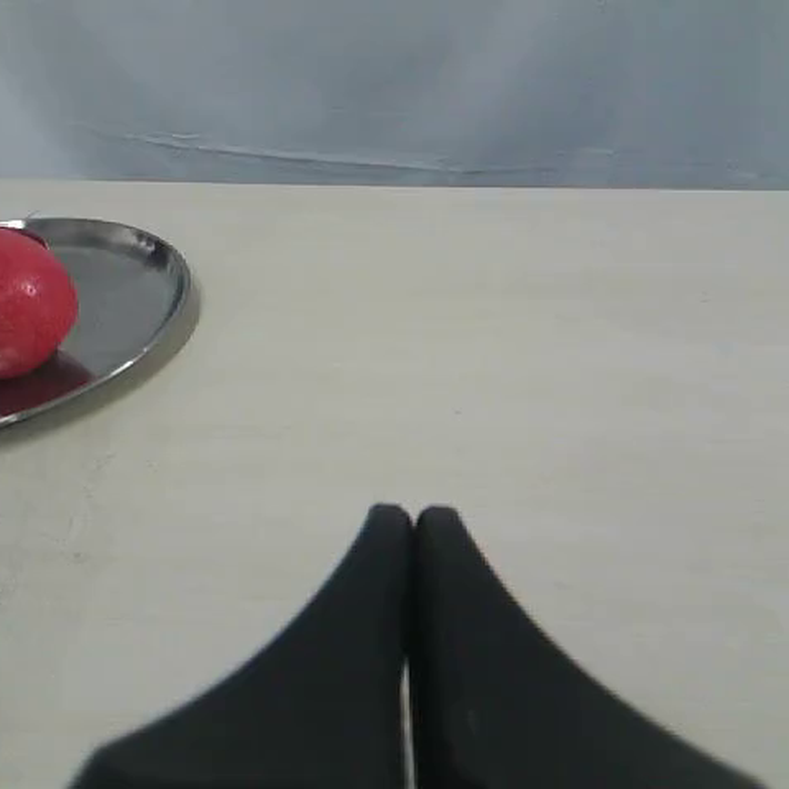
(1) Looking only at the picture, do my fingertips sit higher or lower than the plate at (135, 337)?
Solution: In the picture, the fingertips appear lower than the plate at (135, 337).
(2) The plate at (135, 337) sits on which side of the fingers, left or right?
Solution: Looks like left.
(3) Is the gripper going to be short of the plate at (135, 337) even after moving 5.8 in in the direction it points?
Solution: yep
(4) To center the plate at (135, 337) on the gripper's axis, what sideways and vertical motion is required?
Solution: The gripper should go 6.0 in left and 3.2 in down.
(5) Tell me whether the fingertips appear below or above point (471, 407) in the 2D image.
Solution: The fingertips appear below point (471, 407) in the 2D image.
